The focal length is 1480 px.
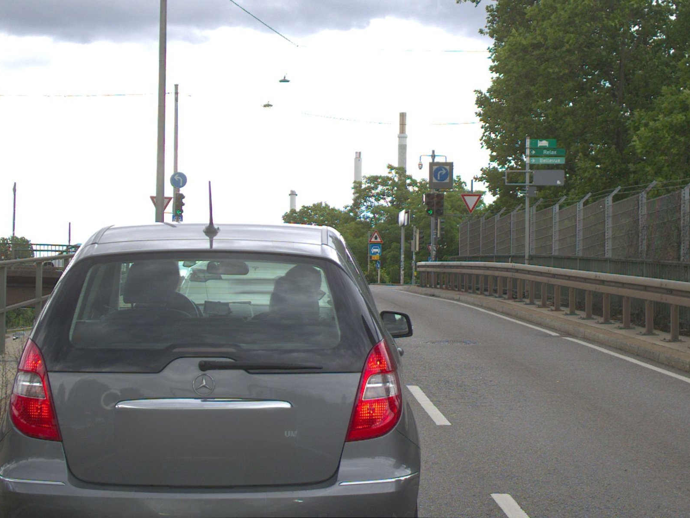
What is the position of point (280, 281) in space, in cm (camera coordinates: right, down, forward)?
(-25, 9, 583)

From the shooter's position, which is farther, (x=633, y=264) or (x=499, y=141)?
(x=499, y=141)

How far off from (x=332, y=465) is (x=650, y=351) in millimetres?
13929

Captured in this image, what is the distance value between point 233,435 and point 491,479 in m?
4.00

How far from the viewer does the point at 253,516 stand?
5.62 m

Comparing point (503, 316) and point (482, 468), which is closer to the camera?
point (482, 468)

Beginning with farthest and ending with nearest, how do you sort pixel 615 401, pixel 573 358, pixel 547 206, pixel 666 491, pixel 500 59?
pixel 547 206 > pixel 500 59 > pixel 573 358 > pixel 615 401 > pixel 666 491

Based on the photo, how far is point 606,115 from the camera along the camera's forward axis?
37184mm

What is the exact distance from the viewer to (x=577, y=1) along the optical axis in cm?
3793

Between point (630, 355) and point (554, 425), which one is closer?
point (554, 425)

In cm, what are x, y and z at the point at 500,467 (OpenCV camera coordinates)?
(104, 138, 987)

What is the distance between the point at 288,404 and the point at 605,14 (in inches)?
1266

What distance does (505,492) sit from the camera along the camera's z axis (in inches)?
353

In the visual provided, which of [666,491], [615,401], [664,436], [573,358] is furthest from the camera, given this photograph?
[573,358]

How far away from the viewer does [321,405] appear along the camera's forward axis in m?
5.77

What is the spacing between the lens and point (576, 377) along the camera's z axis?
16.1 metres

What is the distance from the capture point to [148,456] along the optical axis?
577 cm

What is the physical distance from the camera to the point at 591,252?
30.1 metres

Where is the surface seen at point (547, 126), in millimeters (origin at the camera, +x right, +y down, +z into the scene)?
(5520, -3591, 40350)

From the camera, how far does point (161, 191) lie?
54.4 m

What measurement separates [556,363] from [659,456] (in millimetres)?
7343

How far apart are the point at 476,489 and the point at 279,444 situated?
141 inches

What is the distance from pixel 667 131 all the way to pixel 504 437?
21527mm
